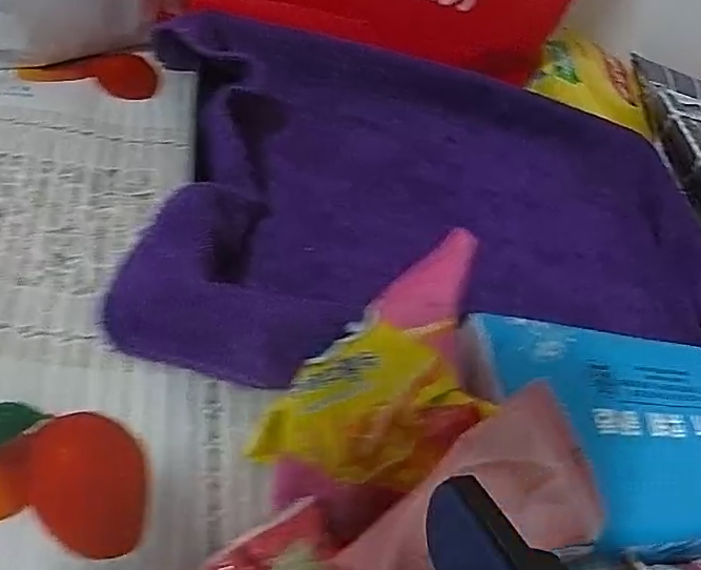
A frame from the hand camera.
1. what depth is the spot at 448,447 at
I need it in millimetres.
165 millimetres
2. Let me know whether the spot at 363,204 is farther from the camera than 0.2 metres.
yes
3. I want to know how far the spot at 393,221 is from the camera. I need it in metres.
0.323 metres
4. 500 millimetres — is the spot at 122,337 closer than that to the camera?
yes
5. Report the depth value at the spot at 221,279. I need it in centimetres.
22.2 centimetres
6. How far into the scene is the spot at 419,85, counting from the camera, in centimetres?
38.5 centimetres
